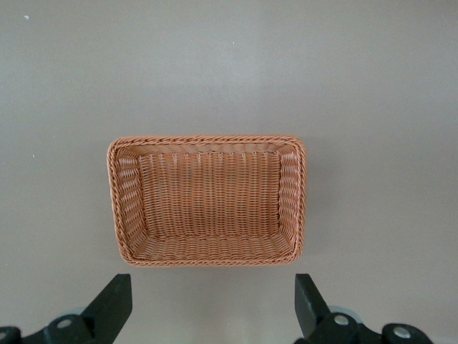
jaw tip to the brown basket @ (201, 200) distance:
38.9 cm.
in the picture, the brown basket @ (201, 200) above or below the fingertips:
Above.
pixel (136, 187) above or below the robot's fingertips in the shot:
Above.
